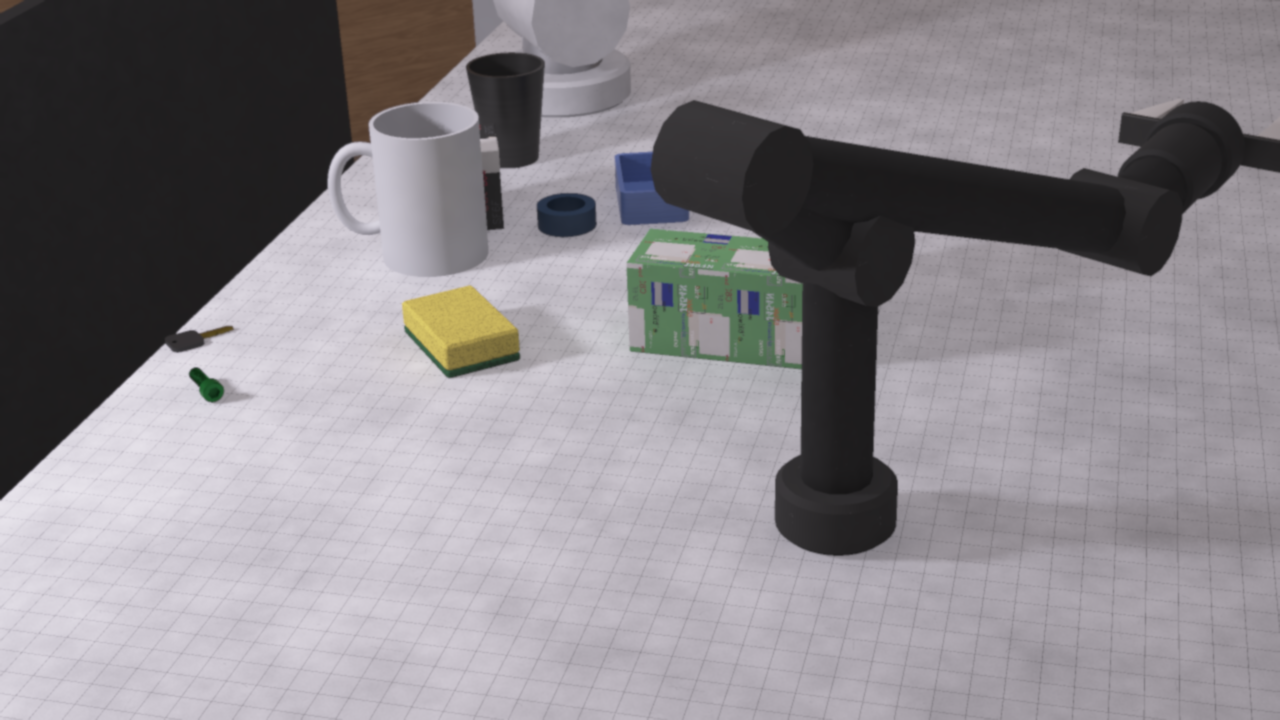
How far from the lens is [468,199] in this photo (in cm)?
140.7

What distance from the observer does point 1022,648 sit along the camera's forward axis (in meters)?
0.97

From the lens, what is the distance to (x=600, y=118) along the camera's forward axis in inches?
67.96

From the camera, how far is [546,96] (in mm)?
1719

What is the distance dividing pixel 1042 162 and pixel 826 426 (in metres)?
0.65

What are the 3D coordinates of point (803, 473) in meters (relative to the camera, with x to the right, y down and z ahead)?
(0.096, 0.066, 1.063)

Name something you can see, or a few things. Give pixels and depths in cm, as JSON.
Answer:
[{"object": "mug", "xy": [422, 188], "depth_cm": 138.6}, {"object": "tray", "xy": [641, 193], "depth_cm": 148.6}]

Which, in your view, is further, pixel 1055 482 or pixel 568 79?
pixel 568 79

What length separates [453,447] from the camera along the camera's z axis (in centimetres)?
118.4

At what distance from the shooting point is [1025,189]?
3.422 ft

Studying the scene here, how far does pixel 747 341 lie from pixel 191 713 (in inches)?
19.08

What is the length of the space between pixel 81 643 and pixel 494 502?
258 millimetres

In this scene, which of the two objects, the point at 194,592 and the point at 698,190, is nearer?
the point at 698,190

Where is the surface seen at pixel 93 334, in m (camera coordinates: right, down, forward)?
(-0.538, -0.025, 1.790)

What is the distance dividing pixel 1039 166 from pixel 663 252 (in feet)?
1.52

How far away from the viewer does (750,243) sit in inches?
50.56

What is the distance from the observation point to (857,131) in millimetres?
1674

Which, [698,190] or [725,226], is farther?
[725,226]
